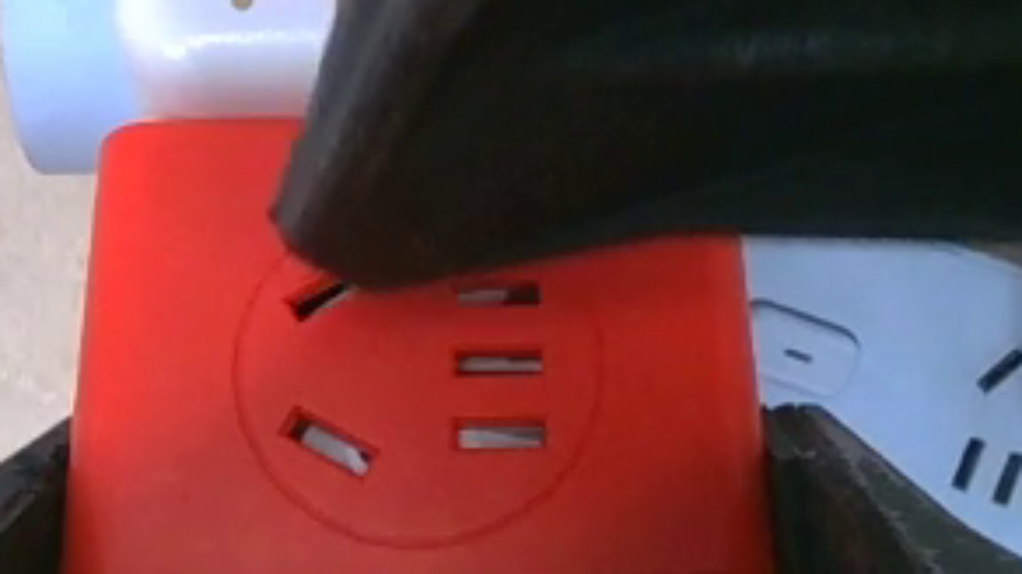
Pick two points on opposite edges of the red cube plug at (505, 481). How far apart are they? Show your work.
Physical size ≈ 5.7 cm
Endpoints: (68, 481), (761, 481)
Apparent size = 761 − 68 = 693 px
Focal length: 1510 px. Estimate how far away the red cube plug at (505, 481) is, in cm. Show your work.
Distance = focal length × physical size ÷ apparent size = 1510 × 5.7 ÷ 693 = 12.4 cm
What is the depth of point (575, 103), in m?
0.086
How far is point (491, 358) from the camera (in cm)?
12.6
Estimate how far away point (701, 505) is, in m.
0.122
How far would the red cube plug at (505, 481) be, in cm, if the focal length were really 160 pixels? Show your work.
Distance = focal length × physical size ÷ apparent size = 160 × 5.7 ÷ 693 = 1.3 cm
